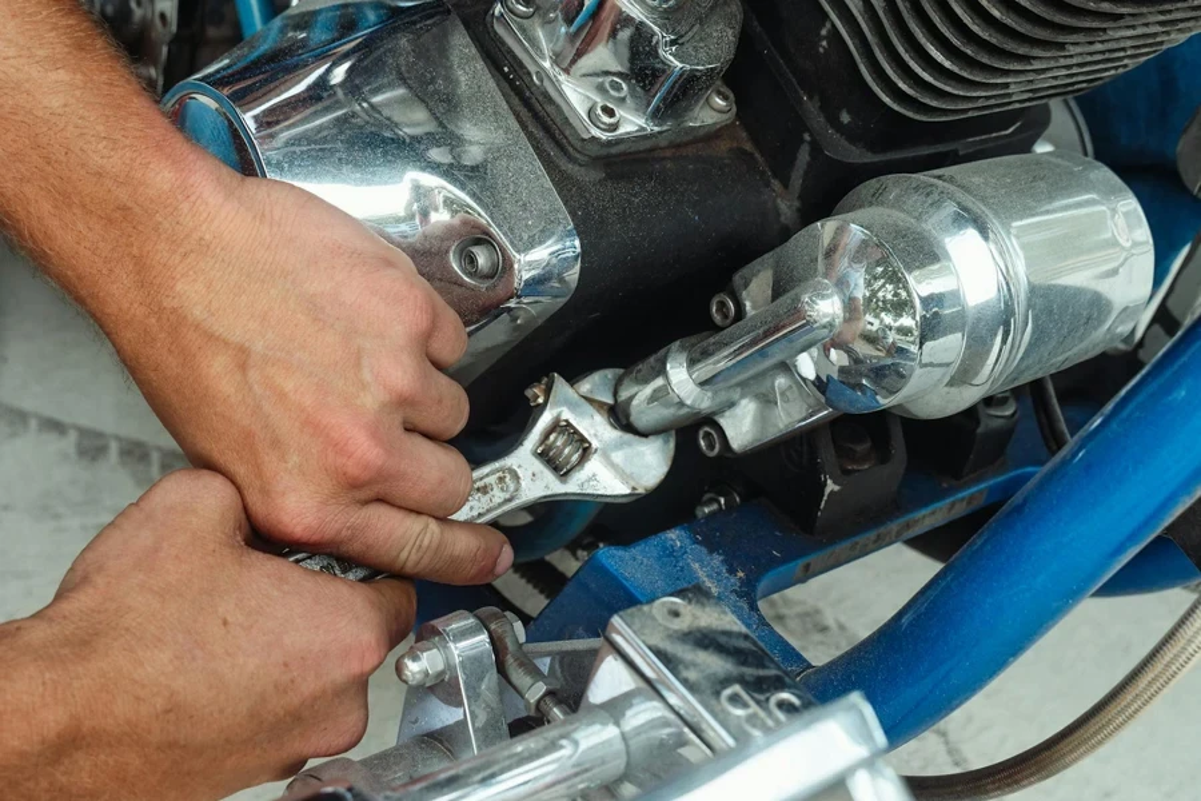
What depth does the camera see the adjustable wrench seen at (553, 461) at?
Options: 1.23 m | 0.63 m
0.63 m
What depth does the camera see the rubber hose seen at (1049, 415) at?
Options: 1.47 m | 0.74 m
0.74 m
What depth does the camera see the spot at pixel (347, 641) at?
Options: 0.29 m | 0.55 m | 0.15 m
0.55 m
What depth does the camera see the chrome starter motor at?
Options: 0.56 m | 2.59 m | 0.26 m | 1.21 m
0.56 m
